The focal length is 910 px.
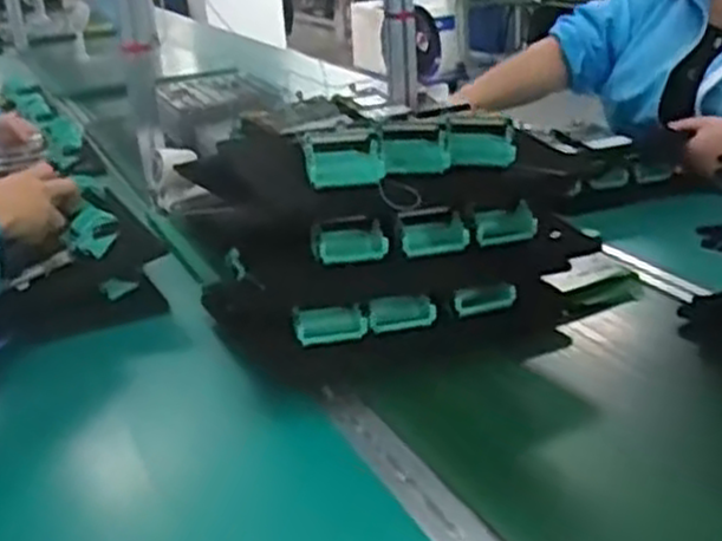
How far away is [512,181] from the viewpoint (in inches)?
39.53

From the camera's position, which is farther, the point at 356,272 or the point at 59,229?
the point at 59,229

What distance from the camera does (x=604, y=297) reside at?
106.3cm

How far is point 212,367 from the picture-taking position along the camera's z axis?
1.014m

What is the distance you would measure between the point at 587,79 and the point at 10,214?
106.4 centimetres

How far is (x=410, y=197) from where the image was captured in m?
0.896

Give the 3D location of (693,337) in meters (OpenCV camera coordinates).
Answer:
(0.358, 0.072, 0.976)

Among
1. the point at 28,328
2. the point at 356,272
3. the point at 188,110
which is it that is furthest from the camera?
the point at 188,110

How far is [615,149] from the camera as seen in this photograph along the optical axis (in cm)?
140.5

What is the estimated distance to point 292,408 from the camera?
92.5cm

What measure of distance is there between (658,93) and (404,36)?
46.5 cm

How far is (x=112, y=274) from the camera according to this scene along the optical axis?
1.158 m

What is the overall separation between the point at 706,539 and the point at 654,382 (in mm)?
215

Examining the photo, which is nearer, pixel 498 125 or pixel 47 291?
pixel 498 125

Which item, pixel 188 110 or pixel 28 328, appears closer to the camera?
pixel 28 328

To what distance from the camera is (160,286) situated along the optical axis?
3.714 feet

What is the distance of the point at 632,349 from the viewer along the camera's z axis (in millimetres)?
981

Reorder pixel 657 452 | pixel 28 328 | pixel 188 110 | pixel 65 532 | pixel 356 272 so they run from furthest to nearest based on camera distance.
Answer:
pixel 188 110 > pixel 28 328 > pixel 356 272 > pixel 657 452 > pixel 65 532

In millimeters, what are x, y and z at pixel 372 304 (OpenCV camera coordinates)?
(12, 35, 957)

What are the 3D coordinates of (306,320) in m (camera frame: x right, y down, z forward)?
(-0.056, 0.052, 0.942)

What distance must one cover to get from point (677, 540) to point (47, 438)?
0.593 metres

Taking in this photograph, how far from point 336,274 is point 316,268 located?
23 millimetres

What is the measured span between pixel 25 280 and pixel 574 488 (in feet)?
2.333
